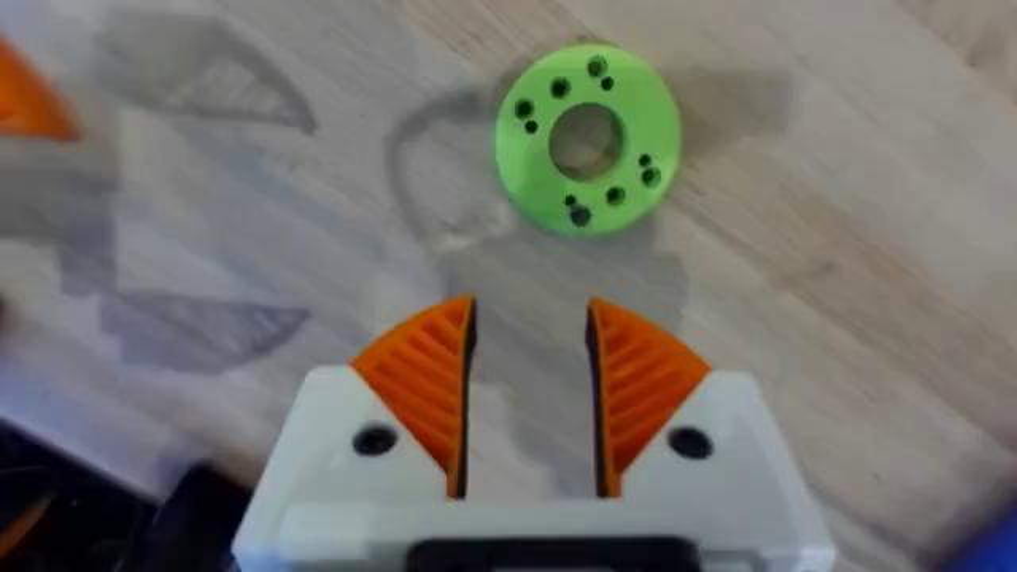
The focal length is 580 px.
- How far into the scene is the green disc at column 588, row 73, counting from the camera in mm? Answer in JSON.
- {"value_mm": 268}
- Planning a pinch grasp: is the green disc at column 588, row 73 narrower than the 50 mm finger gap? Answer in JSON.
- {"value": false}
